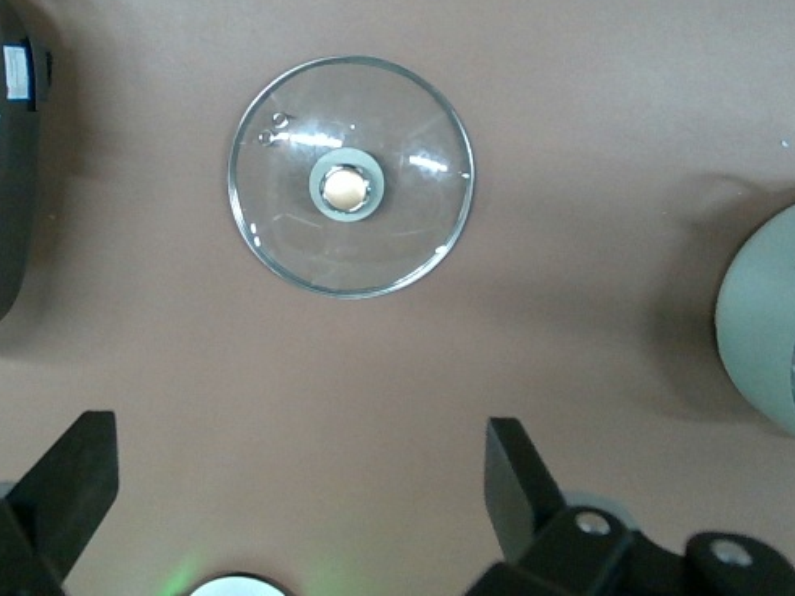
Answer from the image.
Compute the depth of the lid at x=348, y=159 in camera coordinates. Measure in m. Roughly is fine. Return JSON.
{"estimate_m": 0.59}

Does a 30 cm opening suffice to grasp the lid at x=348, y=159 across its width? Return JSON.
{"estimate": true}

